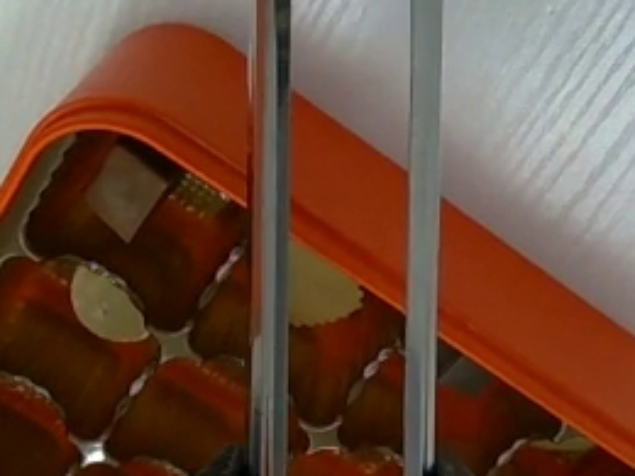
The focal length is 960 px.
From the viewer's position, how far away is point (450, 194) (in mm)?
249

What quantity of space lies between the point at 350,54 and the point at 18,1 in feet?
0.268

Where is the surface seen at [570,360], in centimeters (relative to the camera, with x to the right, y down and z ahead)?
(6.0, 2.9, 22.3)

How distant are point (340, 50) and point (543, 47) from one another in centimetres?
4.8

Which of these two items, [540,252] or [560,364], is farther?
[540,252]

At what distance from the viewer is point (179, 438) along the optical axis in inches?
9.71

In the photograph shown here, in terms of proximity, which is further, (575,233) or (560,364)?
(575,233)

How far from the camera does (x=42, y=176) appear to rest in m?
0.205

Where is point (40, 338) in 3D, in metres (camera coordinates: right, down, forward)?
(-0.073, 0.027, 0.255)

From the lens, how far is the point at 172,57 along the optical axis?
22.0 cm

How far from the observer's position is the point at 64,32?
9.60 inches

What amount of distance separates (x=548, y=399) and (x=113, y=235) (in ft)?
0.348

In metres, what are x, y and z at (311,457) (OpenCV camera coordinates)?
(-0.002, 0.059, 0.250)

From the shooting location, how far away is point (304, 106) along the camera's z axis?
23.8 centimetres

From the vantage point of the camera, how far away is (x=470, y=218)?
0.251 meters

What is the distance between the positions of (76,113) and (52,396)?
85 millimetres

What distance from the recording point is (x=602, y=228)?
0.249 m

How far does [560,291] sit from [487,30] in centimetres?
7.1

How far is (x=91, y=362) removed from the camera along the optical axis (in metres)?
0.255
